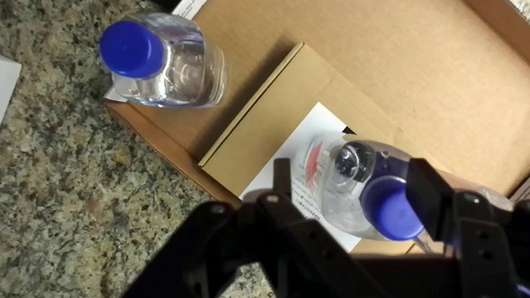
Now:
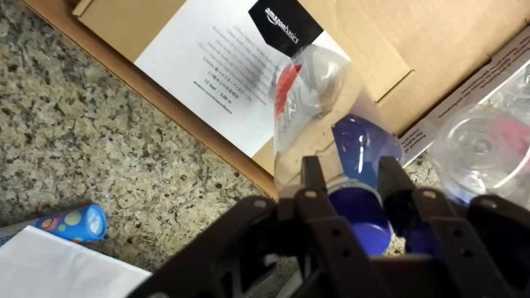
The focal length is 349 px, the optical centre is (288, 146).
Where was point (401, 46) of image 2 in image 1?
[452, 165]
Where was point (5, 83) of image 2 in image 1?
[138, 219]
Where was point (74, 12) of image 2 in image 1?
[199, 163]
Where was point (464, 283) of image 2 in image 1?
on the gripper
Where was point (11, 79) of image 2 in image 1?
[142, 216]
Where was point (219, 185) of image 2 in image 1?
out of view
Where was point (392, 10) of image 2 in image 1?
[439, 138]
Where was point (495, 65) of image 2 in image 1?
out of view
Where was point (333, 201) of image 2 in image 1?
moved
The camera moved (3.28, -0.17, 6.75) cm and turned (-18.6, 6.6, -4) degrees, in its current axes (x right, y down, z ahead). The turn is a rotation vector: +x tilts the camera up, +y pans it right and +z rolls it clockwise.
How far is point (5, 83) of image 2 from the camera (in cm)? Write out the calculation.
Same point in image 1: (138, 219)
Lens distortion: small
With the camera's turn undone = (138, 219) rotated by (18.6, -6.6, 4) degrees = (88, 93)
Shift in x = 88 - 5 = 83 px
Pixels from centre = 88 - 288 = -200 px
Depth = (focal length * move right - pixels from centre * move ahead) / shift = (349 * 3.28 - (-200) * 6.75) / 83 = (1144.72 - (-1350)) / 83 = 2494.72 / 83 = 30.1 cm
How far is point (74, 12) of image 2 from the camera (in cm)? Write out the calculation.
Same point in image 1: (199, 163)
Lens distortion: small
With the camera's turn undone = (199, 163) rotated by (18.6, -6.6, 4) degrees = (153, 37)
Shift in x = 153 - 74 = 79 px
Pixels from centre = 153 - 288 = -135 px
Depth = (focal length * move right - pixels from centre * move ahead) / shift = (349 * 3.28 - (-135) * 6.75) / 79 = (1144.72 - (-911.25)) / 79 = 2055.97 / 79 = 26.0 cm
